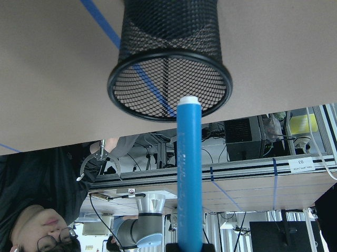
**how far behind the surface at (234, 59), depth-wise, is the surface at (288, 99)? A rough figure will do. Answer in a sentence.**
The gap is 8 centimeters.

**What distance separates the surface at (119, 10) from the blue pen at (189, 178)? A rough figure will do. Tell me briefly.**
18 centimeters or so.

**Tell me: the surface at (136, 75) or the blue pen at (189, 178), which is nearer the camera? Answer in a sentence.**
That would be the blue pen at (189, 178).

